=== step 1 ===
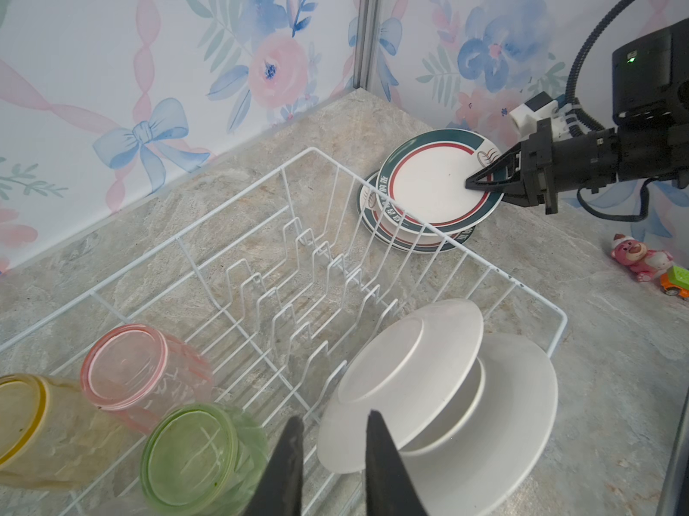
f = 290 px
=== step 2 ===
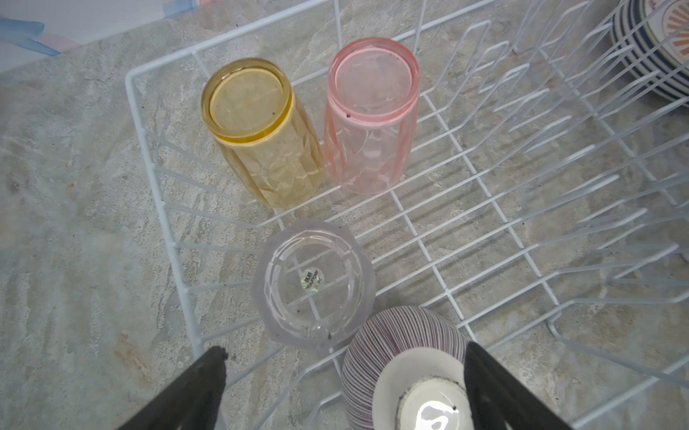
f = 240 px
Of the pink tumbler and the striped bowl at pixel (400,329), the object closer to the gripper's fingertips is the striped bowl.
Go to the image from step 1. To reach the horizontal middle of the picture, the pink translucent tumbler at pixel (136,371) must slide right.
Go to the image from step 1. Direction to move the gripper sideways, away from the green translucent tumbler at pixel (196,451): right.
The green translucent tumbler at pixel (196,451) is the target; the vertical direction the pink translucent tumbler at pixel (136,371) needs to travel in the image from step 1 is down.
